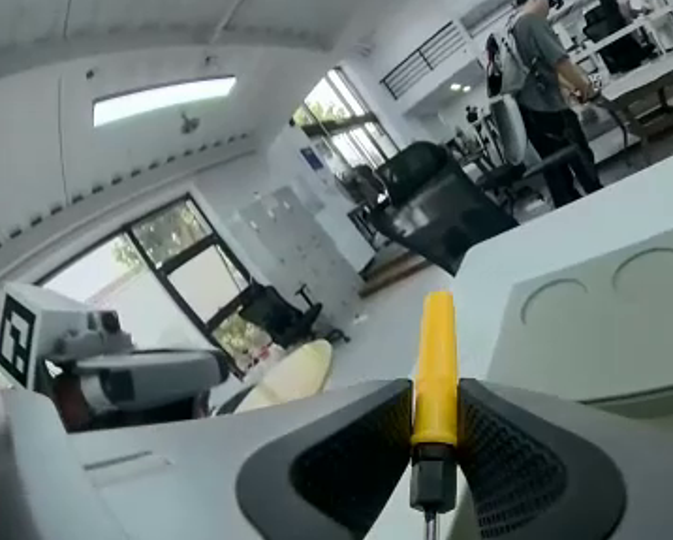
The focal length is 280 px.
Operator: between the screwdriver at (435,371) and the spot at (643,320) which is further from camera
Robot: It would be the spot at (643,320).
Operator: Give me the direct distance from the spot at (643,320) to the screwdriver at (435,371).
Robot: About 19.6 centimeters, straight-line.
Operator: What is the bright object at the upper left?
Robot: It is a ceiling light.
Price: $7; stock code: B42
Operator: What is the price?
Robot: The price is $7.
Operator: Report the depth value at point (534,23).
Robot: It's roughly 93.4 centimeters from the lens.
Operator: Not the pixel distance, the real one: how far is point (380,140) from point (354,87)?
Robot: Best guess: 122.5 centimeters.
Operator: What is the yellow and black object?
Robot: a screwdriver
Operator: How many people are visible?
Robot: There is one person visible.
